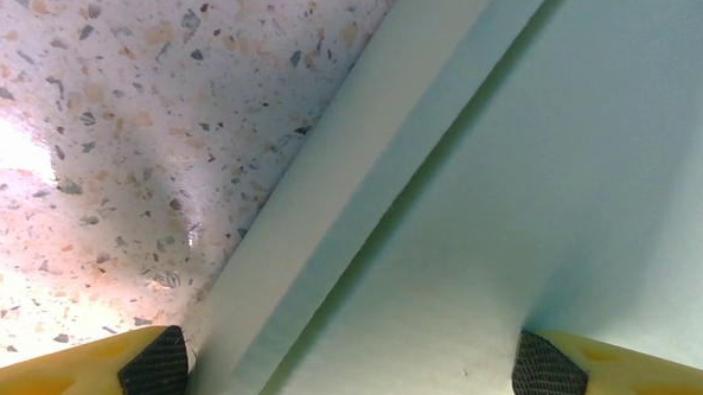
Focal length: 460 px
- Operator question: is the box at pixel (487, 195) to the gripper's left in this view?
[a] No [b] Yes
- a
- For alignment with the box at pixel (487, 195), how much vertical motion in the tool frame does the gripper need?
[a] down: 3.7 centimeters [b] up: 3.7 centimeters
- b
